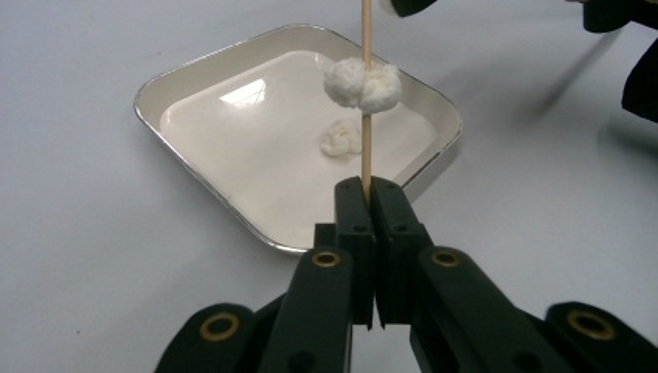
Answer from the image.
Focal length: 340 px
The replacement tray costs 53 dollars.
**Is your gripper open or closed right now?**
Closed on a stick

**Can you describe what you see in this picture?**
A black gripper holds a thin wooden stick with white, fluffy cotton-like balls on it, above a shallow white tray with another white ball inside, on a pale surface.

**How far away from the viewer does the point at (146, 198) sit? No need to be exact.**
17 centimetres.

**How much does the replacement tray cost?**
The replacement tray costs 53 dollars.

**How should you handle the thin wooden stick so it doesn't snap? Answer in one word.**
Gently

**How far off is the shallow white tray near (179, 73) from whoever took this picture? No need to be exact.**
20 centimetres.

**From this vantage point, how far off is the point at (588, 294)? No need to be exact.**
16 centimetres.

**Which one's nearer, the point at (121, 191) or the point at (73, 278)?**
The point at (73, 278).

